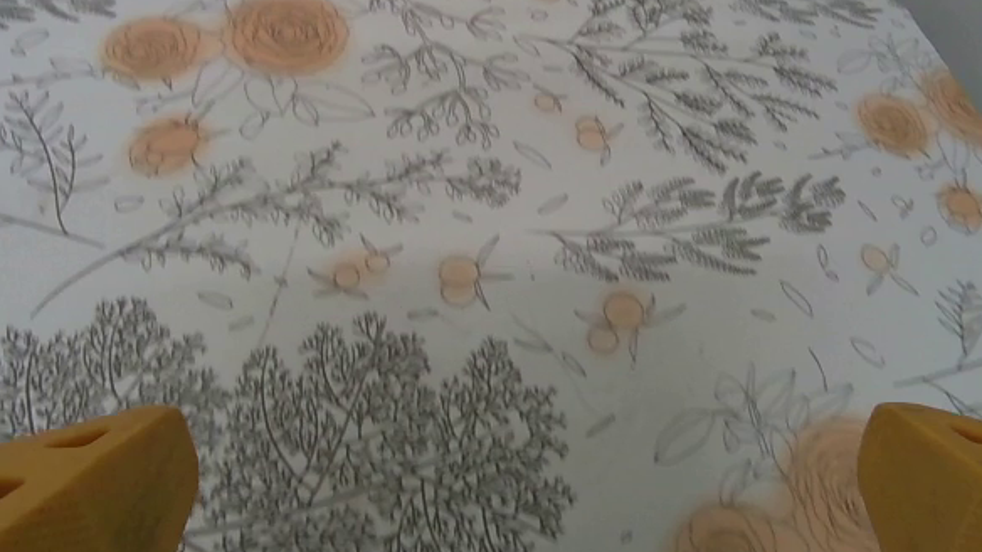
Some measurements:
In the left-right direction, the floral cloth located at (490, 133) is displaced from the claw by 11 millimetres to the left.
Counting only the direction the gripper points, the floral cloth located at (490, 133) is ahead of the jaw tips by 131 millimetres.
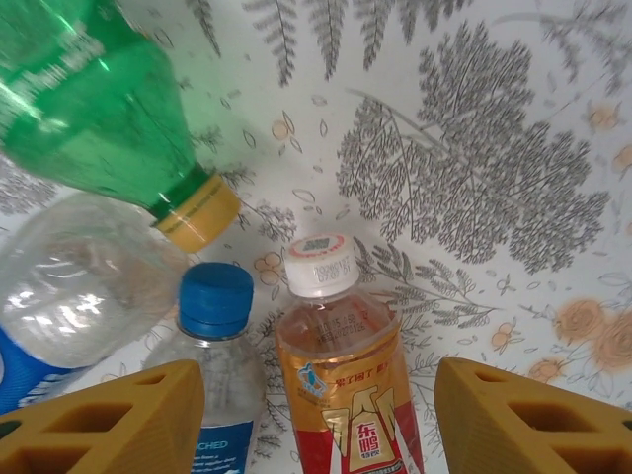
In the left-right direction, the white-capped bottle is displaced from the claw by 7 millimetres to the right.
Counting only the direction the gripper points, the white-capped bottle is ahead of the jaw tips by 45 millimetres.
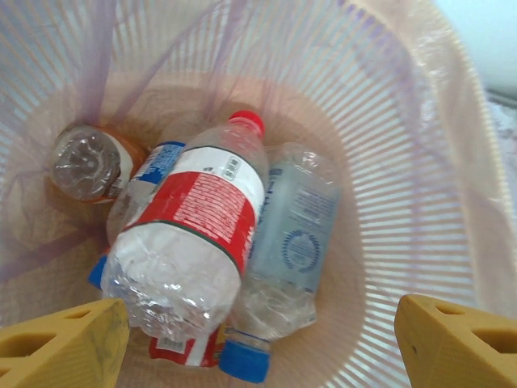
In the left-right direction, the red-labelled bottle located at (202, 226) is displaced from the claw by 27 millimetres to the left.
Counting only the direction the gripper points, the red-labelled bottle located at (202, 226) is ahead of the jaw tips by 55 millimetres.
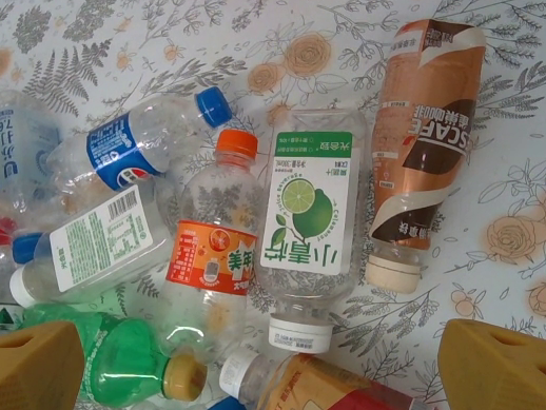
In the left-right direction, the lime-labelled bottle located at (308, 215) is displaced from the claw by 31 millimetres to the right.
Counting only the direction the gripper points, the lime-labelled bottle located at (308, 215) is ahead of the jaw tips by 163 millimetres.
